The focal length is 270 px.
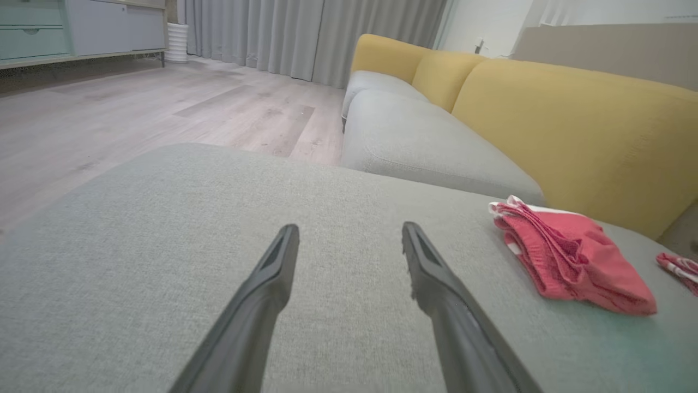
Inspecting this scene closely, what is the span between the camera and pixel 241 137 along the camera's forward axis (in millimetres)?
1473

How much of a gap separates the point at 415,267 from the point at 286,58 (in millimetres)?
4058

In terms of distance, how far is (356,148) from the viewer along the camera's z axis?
80.5cm

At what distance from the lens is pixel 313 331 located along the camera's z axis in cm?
20.6

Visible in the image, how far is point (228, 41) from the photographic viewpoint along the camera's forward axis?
3.392 m

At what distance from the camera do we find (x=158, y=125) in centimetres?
138.0

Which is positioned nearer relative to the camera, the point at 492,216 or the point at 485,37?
the point at 492,216

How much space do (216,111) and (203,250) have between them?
5.881ft

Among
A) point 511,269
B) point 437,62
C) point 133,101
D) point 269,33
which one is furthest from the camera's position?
point 269,33

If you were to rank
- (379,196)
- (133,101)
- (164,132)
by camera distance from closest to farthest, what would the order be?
(379,196) → (164,132) → (133,101)

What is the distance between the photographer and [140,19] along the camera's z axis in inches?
81.45

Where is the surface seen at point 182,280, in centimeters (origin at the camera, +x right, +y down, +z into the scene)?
(-13.8, 6.1, 21.9)

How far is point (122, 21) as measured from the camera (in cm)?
189.7

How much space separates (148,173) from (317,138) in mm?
1437

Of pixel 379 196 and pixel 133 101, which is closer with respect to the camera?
pixel 379 196

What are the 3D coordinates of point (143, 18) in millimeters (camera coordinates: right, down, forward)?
(-1702, -1571, 2101)

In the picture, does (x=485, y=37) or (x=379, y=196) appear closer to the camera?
(x=379, y=196)

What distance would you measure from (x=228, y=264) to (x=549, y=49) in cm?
183.8

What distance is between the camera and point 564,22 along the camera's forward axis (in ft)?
4.922

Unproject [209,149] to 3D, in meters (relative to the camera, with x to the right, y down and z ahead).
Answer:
(-0.242, -0.102, 0.458)

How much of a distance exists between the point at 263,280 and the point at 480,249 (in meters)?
0.319

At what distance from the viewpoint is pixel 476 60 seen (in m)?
1.570

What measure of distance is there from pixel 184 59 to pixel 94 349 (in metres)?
3.631
